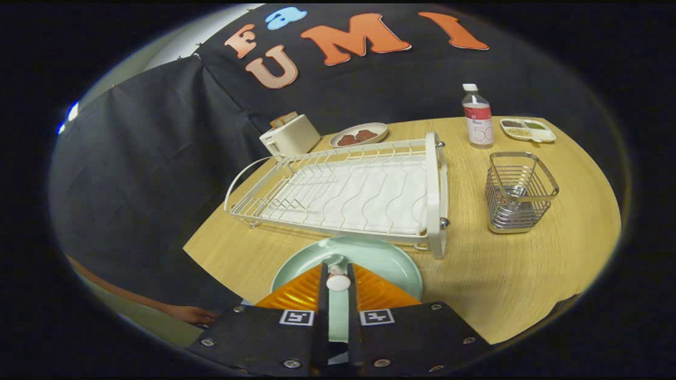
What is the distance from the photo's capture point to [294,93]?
0.771 meters

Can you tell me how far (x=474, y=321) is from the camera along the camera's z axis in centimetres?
13.1

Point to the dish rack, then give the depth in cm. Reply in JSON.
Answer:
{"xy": [356, 190], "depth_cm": 40.3}

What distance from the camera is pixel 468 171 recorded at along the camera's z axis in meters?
0.327

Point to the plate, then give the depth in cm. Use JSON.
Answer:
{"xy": [384, 263], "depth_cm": 24.1}

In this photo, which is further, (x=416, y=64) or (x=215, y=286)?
(x=215, y=286)

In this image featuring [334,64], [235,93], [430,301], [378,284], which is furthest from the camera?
[235,93]

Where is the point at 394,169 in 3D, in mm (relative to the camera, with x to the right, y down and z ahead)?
(119, -49, 410)

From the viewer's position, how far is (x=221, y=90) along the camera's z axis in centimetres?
84.7

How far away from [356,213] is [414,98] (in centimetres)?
51.6

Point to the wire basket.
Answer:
(518, 193)

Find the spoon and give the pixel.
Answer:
(338, 274)

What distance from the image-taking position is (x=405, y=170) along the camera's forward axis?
0.390 meters

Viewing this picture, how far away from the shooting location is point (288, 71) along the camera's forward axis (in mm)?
689

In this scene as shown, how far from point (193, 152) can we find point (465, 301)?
1227 millimetres

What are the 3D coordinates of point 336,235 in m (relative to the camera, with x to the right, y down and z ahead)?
(-0.002, 0.079, 0.296)

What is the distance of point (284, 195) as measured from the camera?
509mm

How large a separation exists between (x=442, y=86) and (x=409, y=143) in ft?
1.220

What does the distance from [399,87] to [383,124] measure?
17.3 cm

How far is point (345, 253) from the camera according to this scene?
28.1cm

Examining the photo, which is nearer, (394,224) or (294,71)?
(394,224)
